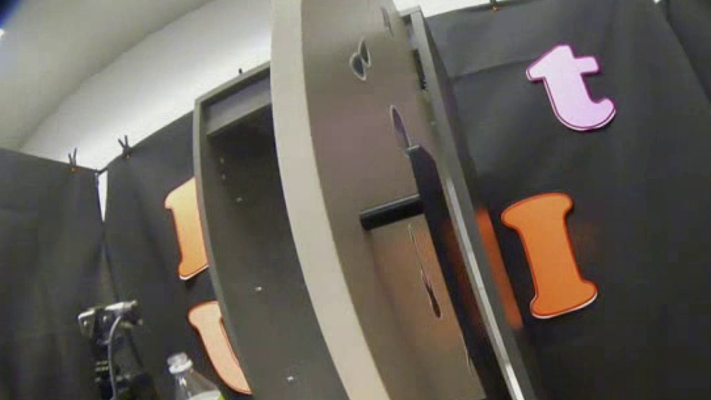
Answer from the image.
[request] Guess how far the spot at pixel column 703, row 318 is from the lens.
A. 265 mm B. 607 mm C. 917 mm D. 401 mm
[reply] B
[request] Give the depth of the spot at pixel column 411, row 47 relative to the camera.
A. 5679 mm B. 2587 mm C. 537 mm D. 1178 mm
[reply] C
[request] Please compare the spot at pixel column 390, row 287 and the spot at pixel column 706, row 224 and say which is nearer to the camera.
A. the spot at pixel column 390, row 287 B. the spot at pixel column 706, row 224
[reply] A
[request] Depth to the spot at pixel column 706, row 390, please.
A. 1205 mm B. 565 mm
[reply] B
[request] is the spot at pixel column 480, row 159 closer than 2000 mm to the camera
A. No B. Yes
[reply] B
